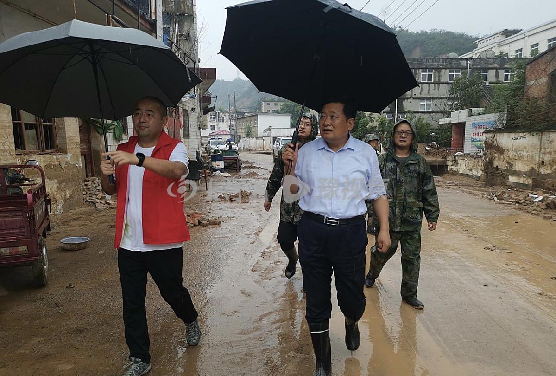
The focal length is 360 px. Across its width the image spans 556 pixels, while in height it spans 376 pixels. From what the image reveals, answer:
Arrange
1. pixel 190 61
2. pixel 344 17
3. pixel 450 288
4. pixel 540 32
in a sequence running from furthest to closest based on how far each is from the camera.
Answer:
1. pixel 540 32
2. pixel 190 61
3. pixel 450 288
4. pixel 344 17

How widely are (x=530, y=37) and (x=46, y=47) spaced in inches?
2005

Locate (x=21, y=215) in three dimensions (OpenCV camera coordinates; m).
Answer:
(-2.66, 0.29, 3.78)

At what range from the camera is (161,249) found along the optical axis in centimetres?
250

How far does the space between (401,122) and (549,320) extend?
2402mm

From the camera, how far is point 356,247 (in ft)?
8.04

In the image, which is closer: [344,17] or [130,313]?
[344,17]

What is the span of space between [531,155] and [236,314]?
12.3m

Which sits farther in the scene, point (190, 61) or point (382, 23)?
point (190, 61)

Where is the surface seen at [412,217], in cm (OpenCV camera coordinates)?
(136, 29, 368)

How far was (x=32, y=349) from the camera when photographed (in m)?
2.94

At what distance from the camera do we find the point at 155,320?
3422 millimetres

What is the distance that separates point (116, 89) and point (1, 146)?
467 cm

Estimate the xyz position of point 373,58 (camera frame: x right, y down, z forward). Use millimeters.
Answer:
(652, -883, 2484)

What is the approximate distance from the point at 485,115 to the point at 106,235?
19.1 m

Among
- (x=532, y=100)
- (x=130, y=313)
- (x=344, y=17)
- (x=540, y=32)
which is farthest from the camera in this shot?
(x=540, y=32)

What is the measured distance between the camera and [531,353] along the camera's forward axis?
9.70ft

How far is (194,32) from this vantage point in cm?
2141

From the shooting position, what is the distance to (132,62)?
280 cm

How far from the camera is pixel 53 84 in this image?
2877 millimetres

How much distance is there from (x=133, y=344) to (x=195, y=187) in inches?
402

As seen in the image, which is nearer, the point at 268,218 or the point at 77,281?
the point at 77,281

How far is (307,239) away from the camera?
249cm
